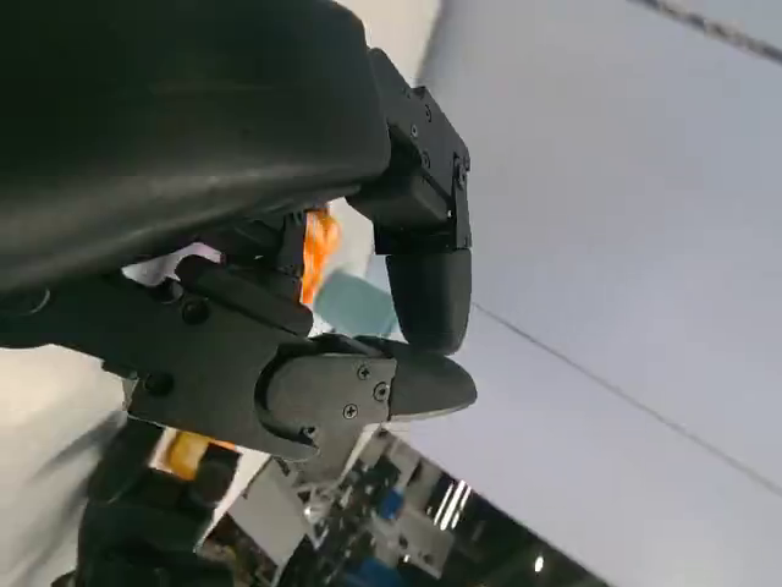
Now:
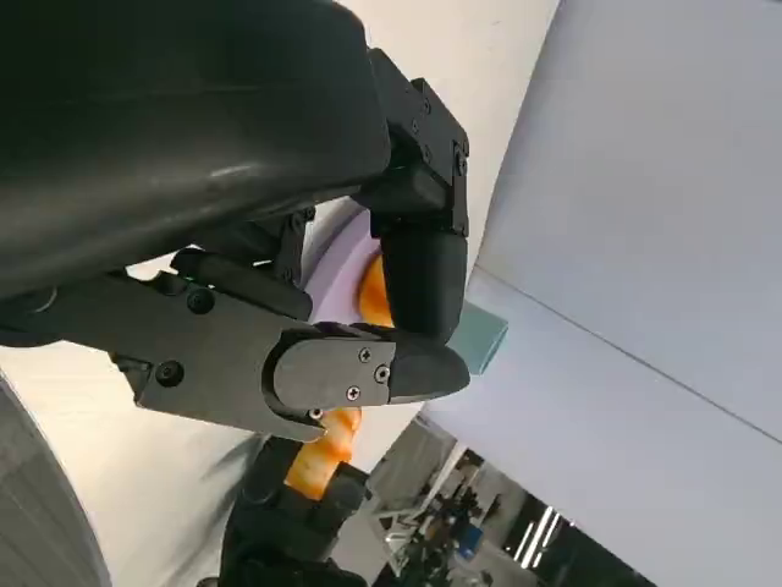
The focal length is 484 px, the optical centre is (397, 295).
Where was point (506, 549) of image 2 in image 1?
[427, 510]
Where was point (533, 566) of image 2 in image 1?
[451, 527]
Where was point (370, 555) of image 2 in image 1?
[288, 529]
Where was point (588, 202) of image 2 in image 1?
[477, 181]
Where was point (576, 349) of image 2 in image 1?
[469, 324]
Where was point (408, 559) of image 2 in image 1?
[328, 529]
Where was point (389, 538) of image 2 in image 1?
[307, 511]
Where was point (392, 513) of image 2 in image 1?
[311, 486]
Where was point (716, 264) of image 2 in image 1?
[589, 244]
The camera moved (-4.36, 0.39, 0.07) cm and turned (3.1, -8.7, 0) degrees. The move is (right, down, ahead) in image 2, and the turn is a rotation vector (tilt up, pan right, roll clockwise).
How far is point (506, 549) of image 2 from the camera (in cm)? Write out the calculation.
Match in image 1: (427, 510)
Lens distortion: small
Without the rotation = (427, 510) rotated by (-3.1, 8.7, 0) degrees = (504, 547)
Parallax in x = 504 - 506 = -2 px, too small to triangulate
Depth ≈ 349.3 cm
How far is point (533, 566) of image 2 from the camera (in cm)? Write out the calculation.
Match in image 1: (451, 527)
Lens distortion: small
Without the rotation = (451, 527) rotated by (-3.1, 8.7, 0) degrees = (530, 568)
Parallax in x = 530 - 533 = -3 px, too small to triangulate
Depth ≈ 353.9 cm
